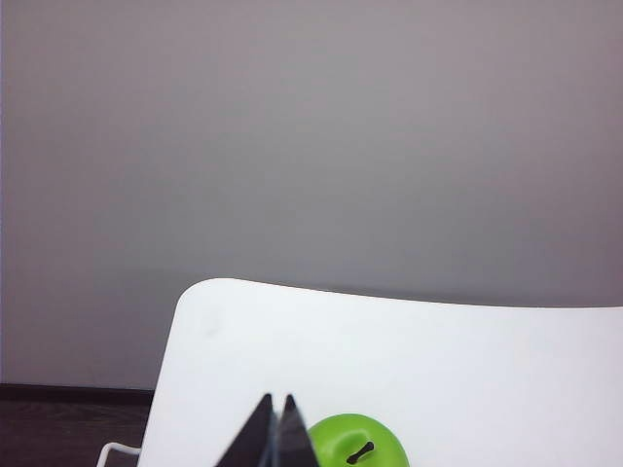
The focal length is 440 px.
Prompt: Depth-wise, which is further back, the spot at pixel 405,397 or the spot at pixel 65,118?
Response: the spot at pixel 65,118

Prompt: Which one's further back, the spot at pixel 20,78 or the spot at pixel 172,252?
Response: the spot at pixel 172,252

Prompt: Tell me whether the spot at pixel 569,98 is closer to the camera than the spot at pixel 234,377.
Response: no

